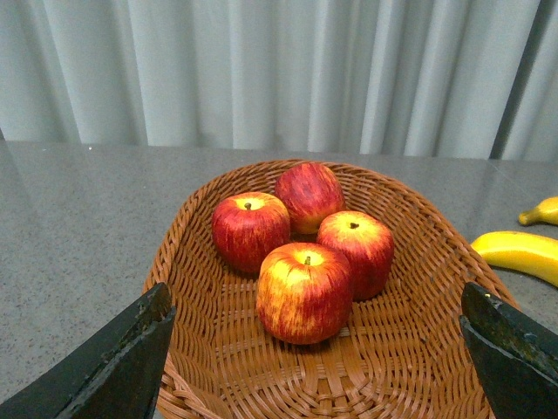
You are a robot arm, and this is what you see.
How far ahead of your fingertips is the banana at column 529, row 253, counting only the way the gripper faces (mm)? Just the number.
196
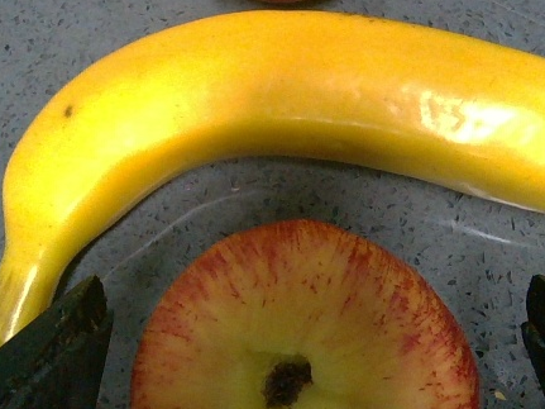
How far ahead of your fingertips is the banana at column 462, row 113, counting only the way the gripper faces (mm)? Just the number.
34
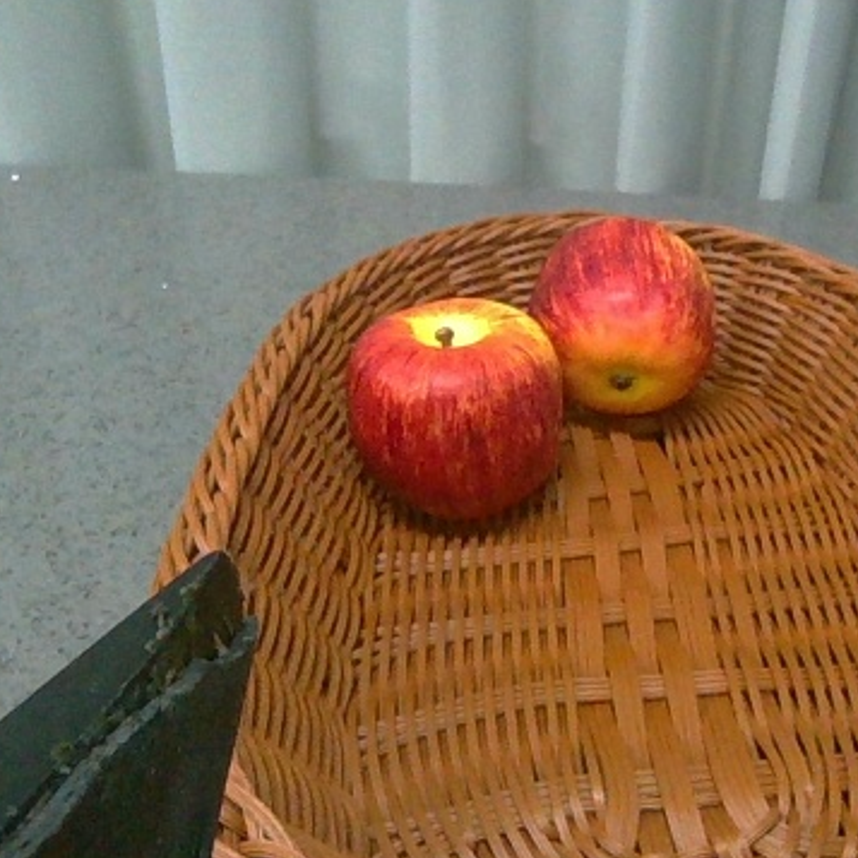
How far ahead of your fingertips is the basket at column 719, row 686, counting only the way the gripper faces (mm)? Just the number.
110
